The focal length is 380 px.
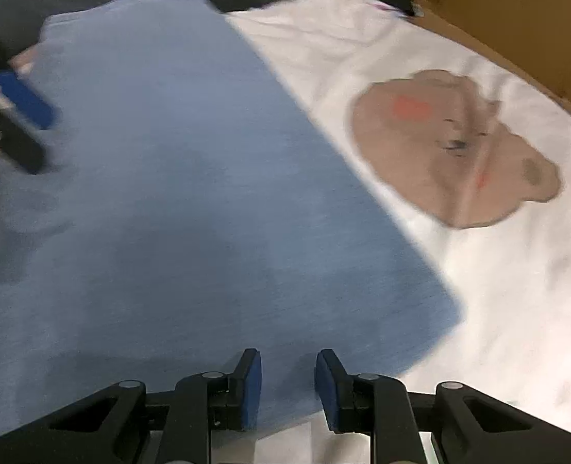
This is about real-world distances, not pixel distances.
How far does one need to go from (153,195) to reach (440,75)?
0.33 metres

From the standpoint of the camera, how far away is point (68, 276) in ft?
0.66

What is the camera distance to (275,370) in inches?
6.61

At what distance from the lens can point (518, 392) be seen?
168 mm

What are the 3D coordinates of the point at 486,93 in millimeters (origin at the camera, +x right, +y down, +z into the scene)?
(213, -155, 357)

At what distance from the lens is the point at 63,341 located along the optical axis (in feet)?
0.57

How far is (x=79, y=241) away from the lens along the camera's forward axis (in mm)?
216

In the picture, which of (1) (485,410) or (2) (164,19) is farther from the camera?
(2) (164,19)

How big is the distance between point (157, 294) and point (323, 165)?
0.429ft

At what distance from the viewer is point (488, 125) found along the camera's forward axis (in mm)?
302

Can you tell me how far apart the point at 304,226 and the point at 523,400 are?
0.521 ft

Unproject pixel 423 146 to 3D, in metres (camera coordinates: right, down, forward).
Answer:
(0.110, -0.071, 0.294)

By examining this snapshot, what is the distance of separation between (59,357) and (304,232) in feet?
0.50

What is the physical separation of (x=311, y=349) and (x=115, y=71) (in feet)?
1.02

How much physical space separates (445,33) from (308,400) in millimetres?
604

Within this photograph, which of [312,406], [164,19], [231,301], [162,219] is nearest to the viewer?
[312,406]

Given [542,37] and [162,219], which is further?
[542,37]

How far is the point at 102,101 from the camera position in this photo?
0.30 m

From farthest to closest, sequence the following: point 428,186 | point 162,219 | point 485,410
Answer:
point 428,186 > point 162,219 > point 485,410

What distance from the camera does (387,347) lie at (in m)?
0.18

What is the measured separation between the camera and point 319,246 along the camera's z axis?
8.35 inches

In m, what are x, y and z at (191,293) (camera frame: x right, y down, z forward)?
(-0.049, 0.031, 0.195)
